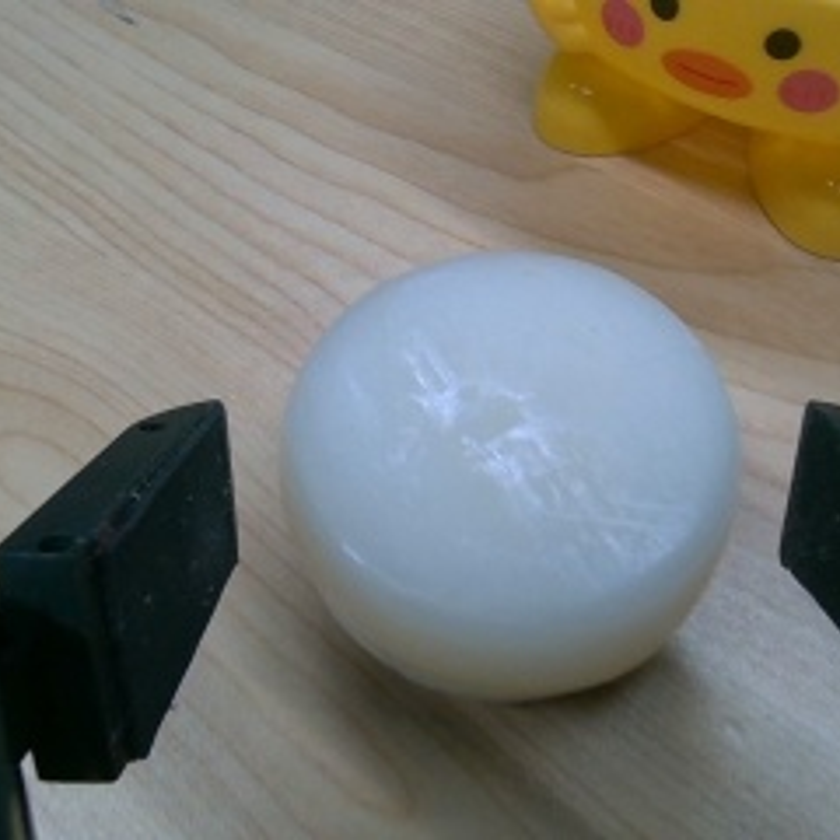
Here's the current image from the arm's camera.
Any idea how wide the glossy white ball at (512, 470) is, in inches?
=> Something like 2.4 inches.
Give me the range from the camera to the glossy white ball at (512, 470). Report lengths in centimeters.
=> Its depth is about 9.7 centimeters.
